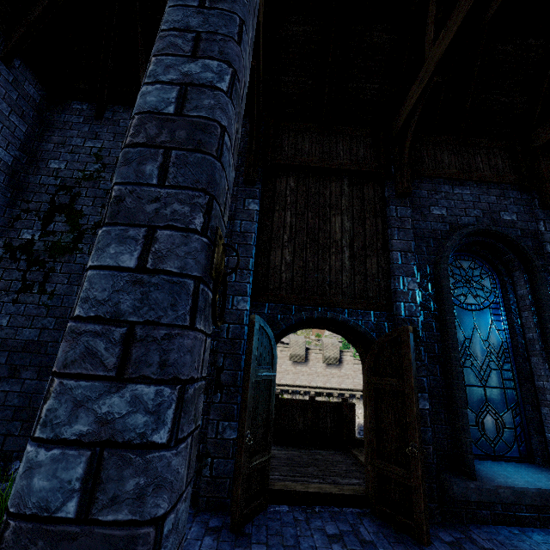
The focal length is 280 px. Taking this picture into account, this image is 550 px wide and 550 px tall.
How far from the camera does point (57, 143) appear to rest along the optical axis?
5.65 meters

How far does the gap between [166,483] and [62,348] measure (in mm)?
594

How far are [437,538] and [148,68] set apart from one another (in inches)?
223

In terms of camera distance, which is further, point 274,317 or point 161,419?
point 274,317

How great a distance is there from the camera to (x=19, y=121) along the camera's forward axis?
5.30 metres

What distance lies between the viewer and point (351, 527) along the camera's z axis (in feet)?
12.0

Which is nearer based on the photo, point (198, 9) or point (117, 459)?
point (117, 459)

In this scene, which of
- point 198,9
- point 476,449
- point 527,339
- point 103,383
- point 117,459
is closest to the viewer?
point 117,459

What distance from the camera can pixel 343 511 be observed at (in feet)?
13.2

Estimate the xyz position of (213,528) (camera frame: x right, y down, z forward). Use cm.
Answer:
(-76, 314, 341)

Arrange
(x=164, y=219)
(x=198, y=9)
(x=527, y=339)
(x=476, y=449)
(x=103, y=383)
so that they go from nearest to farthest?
(x=103, y=383), (x=164, y=219), (x=198, y=9), (x=476, y=449), (x=527, y=339)

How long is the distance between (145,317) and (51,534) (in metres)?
0.66

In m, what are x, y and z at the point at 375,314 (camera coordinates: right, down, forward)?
(1.81, 0.70, 4.93)

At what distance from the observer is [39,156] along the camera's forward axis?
5531 millimetres

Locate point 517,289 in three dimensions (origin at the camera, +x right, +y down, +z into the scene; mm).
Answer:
(4566, 267, 5172)

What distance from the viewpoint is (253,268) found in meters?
5.07

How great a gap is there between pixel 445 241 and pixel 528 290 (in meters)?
1.68

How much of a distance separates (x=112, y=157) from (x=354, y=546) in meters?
7.41

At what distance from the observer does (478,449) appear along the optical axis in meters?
4.60

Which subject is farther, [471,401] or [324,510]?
[471,401]

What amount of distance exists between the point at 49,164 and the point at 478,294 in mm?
8905

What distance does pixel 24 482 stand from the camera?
2.79 ft

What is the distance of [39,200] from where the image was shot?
523 cm
